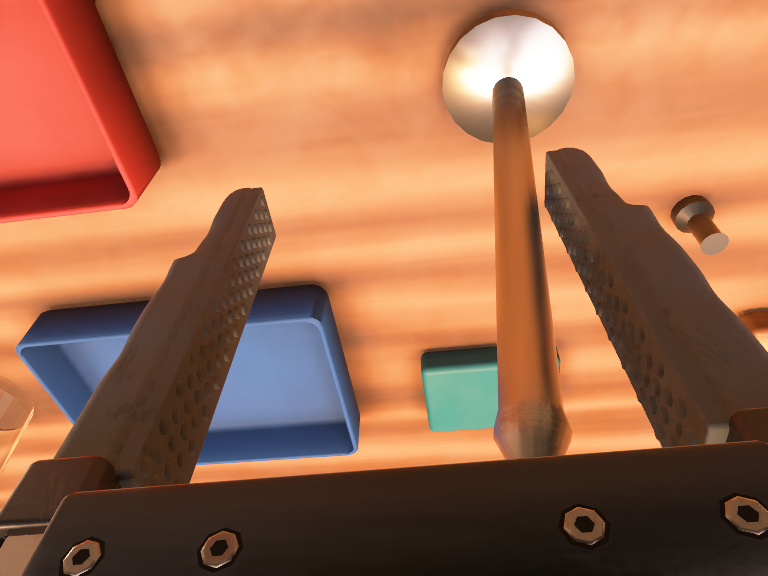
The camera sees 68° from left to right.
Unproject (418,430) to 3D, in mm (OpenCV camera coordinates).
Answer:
(24, 98, 391)

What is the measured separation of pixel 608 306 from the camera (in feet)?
0.374

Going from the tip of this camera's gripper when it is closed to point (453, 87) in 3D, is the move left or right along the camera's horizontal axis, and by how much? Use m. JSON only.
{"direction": "right", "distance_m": 0.022}

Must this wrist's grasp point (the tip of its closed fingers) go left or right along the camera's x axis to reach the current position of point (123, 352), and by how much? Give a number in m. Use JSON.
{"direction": "left", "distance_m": 0.055}

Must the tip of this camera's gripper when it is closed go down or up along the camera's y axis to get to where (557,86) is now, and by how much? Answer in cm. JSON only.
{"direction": "up", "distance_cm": 5.2}

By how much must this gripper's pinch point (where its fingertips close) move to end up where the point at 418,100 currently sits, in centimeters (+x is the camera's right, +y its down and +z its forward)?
(0.9, -5.3, 7.7)

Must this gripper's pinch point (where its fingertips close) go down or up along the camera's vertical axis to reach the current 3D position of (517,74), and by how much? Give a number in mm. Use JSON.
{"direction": "up", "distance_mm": 54}

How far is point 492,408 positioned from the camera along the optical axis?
1.134 feet

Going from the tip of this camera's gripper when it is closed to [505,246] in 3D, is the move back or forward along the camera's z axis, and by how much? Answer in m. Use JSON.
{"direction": "back", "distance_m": 0.028}

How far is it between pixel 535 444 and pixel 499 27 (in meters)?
0.172

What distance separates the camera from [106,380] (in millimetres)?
100

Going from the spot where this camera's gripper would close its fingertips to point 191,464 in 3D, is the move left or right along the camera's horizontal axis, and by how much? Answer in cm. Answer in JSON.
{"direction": "left", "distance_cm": 4.1}

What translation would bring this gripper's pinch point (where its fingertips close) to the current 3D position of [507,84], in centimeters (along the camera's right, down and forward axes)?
(4.0, -4.9, 4.6)

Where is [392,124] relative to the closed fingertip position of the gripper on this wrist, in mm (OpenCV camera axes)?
(-2, -45, 84)

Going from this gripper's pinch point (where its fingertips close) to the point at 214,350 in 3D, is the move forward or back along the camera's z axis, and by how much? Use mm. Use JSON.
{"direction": "back", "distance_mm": 50}

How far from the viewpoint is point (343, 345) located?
0.339 meters

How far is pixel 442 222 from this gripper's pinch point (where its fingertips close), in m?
0.119

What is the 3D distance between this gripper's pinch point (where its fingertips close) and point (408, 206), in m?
0.112
